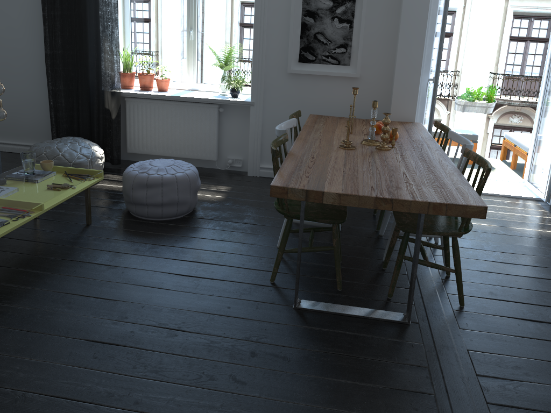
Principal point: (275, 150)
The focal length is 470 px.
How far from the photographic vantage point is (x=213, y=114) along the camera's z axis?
190 inches

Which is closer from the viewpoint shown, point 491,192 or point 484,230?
point 484,230

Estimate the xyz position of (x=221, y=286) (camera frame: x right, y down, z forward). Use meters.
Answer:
(-0.31, 0.79, 2.75)

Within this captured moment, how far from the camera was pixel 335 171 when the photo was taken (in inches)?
103

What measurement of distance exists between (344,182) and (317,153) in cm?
58

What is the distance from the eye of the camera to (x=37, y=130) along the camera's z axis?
5164mm

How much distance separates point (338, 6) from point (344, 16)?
11 centimetres

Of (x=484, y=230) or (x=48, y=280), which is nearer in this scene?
(x=48, y=280)

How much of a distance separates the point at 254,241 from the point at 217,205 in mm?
752

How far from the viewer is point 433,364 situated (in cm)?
217

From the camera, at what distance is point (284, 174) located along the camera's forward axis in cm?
250

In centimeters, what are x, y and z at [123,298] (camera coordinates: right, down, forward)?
(-82, 81, 257)

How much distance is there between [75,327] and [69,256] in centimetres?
80

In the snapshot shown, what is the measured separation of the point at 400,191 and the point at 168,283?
1.42m

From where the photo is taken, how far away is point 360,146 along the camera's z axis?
326cm

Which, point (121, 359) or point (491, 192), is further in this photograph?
point (491, 192)

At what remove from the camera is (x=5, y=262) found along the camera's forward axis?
288 cm

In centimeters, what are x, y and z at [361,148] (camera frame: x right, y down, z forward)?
(58, -1, 320)

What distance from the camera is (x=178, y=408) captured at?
185cm

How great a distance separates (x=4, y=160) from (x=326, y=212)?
12.5ft

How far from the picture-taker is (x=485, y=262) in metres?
3.23

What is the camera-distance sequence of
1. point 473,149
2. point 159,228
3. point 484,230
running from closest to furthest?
point 159,228, point 484,230, point 473,149

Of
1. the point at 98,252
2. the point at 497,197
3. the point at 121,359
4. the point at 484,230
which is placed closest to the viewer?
the point at 121,359
